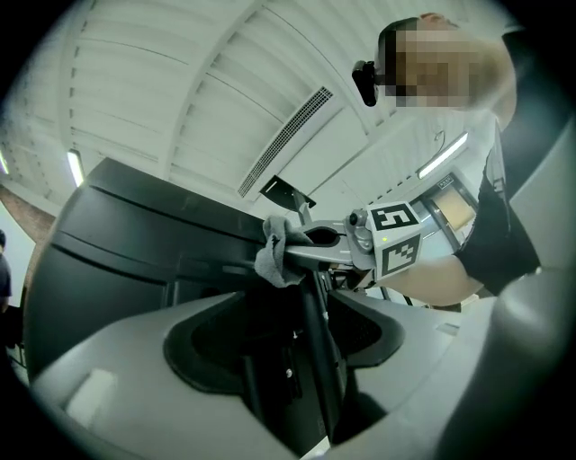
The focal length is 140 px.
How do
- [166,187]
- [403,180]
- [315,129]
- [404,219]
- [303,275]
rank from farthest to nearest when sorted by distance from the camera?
[403,180] → [315,129] → [166,187] → [303,275] → [404,219]

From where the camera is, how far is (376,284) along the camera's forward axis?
0.172 metres

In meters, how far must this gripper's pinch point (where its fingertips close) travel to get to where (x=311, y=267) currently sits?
0.079

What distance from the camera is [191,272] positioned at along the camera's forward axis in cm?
15.5

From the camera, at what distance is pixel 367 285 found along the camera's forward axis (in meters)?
0.169

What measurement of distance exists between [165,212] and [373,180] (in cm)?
271.5

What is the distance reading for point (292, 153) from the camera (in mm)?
1221

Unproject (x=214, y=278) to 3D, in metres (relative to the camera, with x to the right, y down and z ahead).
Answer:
(-0.104, 0.075, 0.174)

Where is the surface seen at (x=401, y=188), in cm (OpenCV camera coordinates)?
(239.0, -81.6, 228.5)

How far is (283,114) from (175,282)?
1547 millimetres

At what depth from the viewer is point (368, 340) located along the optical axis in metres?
0.058

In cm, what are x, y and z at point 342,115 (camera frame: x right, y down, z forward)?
(48.1, -98.0, 94.0)

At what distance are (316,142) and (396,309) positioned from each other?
139.6 centimetres

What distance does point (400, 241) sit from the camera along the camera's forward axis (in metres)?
0.123

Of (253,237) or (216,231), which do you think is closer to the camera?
(216,231)

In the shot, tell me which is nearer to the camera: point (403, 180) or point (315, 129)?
point (315, 129)

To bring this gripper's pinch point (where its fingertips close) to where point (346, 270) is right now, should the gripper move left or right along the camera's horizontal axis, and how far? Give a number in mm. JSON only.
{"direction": "right", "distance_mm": 77}

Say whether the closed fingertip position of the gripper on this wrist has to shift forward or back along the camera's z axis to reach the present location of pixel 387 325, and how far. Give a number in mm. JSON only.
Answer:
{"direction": "back", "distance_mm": 59}

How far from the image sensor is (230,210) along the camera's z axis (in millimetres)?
399

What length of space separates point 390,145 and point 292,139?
157.8cm

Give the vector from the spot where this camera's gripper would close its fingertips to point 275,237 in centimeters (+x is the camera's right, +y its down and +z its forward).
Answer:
(-2.2, -4.0, 5.5)

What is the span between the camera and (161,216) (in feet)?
0.745

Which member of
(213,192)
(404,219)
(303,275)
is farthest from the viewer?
(213,192)

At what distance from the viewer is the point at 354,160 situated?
4.842 feet

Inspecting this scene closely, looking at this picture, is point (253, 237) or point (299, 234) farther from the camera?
point (253, 237)

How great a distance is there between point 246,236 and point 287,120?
3.808 feet

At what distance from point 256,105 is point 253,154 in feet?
1.767
